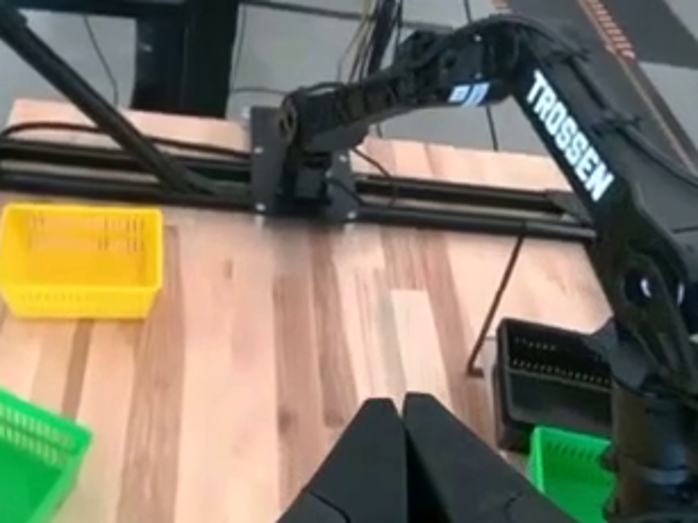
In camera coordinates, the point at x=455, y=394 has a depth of 0.739m.
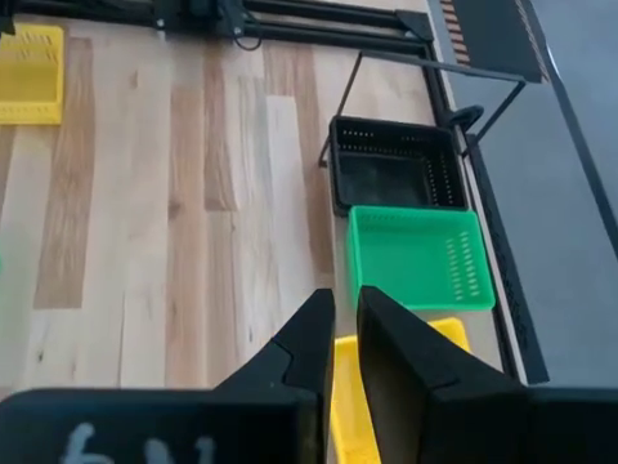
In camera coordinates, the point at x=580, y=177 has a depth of 1.952m.
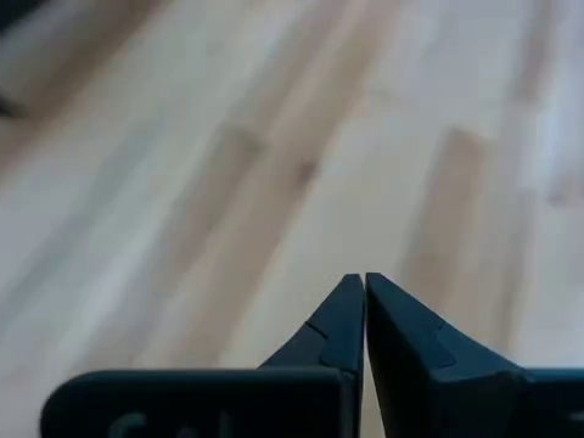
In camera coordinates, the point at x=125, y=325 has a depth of 0.253m.
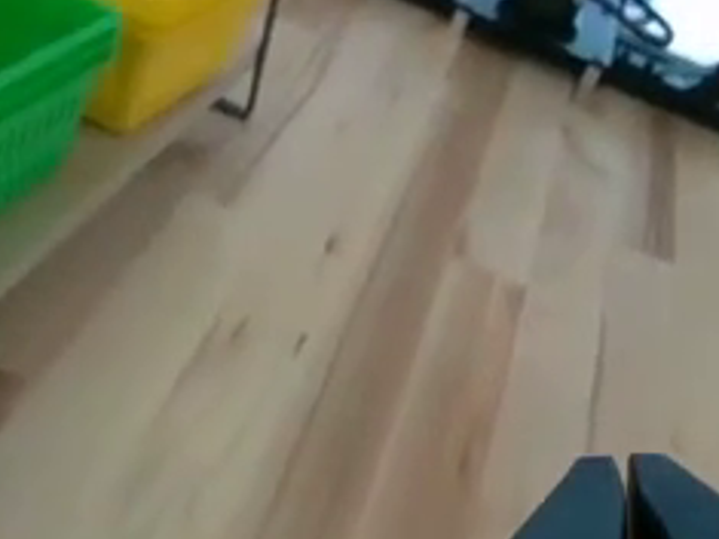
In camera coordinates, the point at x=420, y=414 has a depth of 0.435m.
